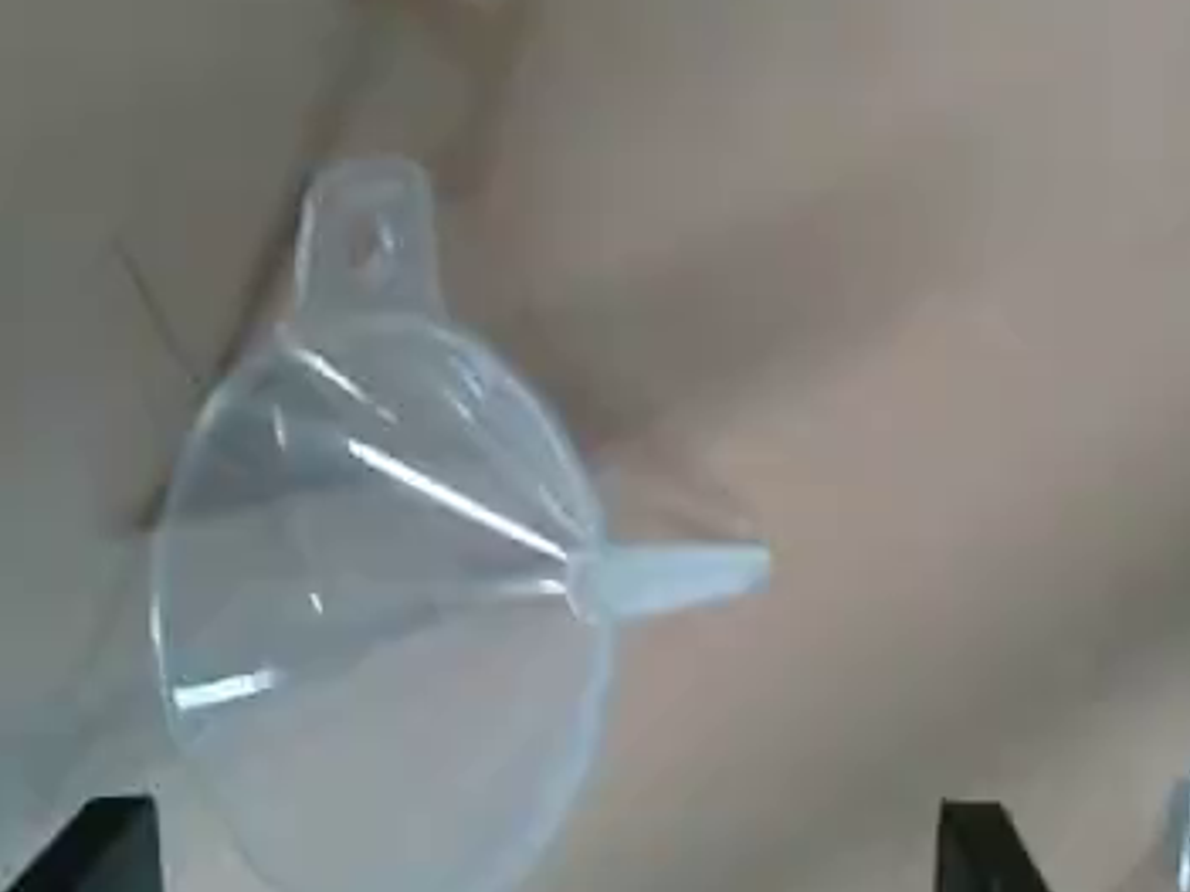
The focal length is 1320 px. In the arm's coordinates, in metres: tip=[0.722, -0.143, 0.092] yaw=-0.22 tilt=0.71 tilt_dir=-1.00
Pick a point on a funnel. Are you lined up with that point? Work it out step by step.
Funnel: at (391, 581)
Where the gripper would land, going straight down: (295, 431)
Gap right in the image ≈ 0.012 m
Gap up in the image ≈ -0.039 m
Image right, in the arm's axes = (cos(yaw), sin(yaw)) = (cos(-0.22), sin(-0.22)) = (0.976, -0.218)
Image up, in the arm's axes = (-sin(yaw), cos(yaw)) = (0.218, 0.976)
Move = gap right · image right + gap up · image up = 0.012 · (0.976, -0.218) + (-0.039) · (0.218, 0.976) = (0.003, -0.041) m
New position = tip + move = (0.722, -0.143) + (0.003, -0.041) = (0.725, -0.184) m
Length of the move = √(0.003² + (-0.041)²) = 0.041 m
Lined up (within 0.02 m)? 0.041 ≥ 0.02, so no
